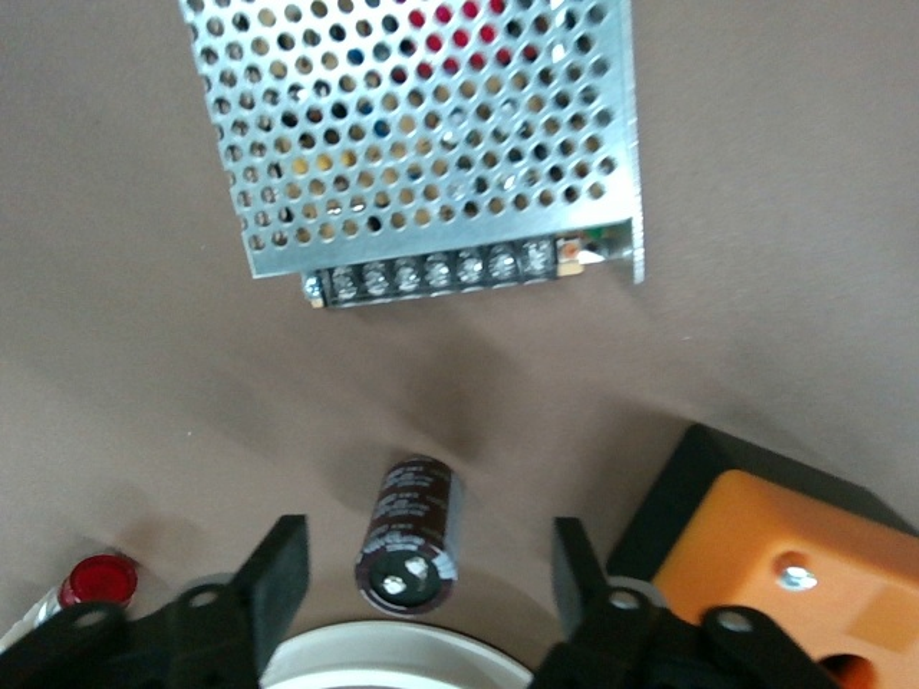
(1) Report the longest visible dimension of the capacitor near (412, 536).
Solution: ~5.1 cm.
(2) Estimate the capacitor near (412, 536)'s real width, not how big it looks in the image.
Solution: ~2.7 cm.
